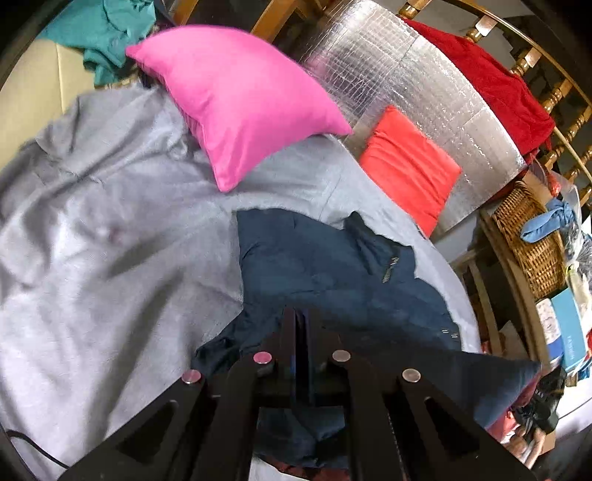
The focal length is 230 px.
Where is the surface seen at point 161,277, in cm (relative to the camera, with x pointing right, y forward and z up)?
(-13.7, 20.2, -2.4)

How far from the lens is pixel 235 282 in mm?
252

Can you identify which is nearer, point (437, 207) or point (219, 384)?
point (219, 384)

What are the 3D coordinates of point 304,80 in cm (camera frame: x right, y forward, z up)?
(1.6, 33.9, 32.4)

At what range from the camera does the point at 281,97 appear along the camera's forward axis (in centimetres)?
28.7

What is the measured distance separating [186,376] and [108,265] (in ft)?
0.63

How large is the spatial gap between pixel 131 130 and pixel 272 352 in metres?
0.39

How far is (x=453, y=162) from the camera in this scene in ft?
2.33

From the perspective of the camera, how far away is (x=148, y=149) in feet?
0.93

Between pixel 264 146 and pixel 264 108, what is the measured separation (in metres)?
0.06

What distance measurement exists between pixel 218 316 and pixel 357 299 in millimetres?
165

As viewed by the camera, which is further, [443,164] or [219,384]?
[443,164]

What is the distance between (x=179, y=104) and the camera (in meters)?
0.25

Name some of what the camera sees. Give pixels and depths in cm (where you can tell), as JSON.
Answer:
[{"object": "red cloth", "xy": [492, 85]}, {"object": "red cushion", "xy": [410, 166], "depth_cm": 69.5}, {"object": "grey blanket", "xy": [111, 240], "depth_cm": 18.5}, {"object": "teal cloth", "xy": [107, 33]}, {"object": "wicker basket", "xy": [540, 264]}, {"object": "silver quilted panel", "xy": [399, 85], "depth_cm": 60.1}]

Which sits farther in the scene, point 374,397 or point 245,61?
point 245,61

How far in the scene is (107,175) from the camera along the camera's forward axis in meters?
0.23

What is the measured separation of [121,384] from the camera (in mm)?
128

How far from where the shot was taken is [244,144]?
0.28 metres
